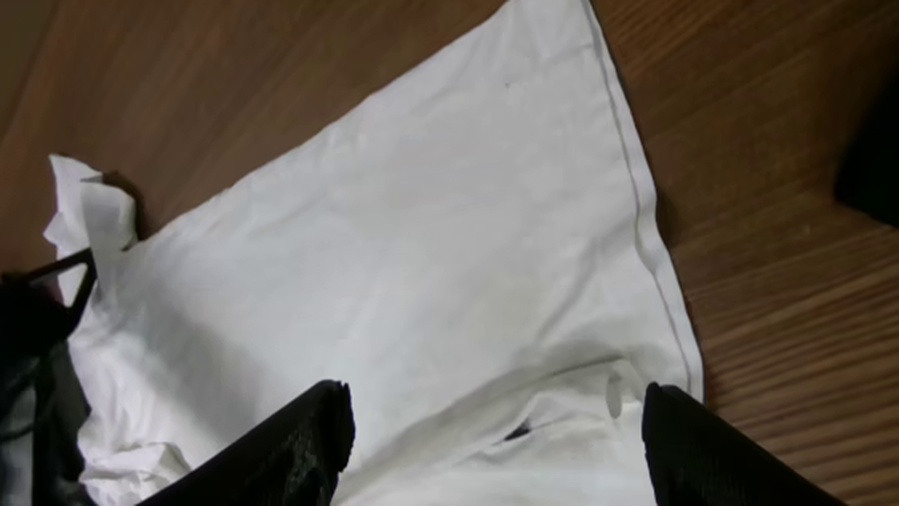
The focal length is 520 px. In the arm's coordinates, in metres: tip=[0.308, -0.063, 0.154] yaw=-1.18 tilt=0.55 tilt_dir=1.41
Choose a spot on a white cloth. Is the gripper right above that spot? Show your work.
White cloth: at (429, 265)
Spot straight below the gripper: (665, 244)
Offset right in the picture ≈ -0.134 m
Offset up in the picture ≈ -0.026 m
Picture right, in the arm's axes = (cos(yaw), sin(yaw)) = (cos(-1.18), sin(-1.18)) = (0.381, -0.925)
Picture up, in the arm's axes = (-sin(yaw), cos(yaw)) = (0.925, 0.381)
Move = offset right * picture right + offset up * picture up = -0.134 * (0.381, -0.925) + (-0.026) * (0.925, 0.381) = (-0.075, 0.114) m
Target = tip + move = (0.308, -0.063) + (-0.075, 0.114) = (0.233, 0.051) m
Length of the move = sqrt((-0.075)^2 + 0.114^2) = 0.136 m
Lined up (within 0.02 m)? 0.136 >= 0.02, so no
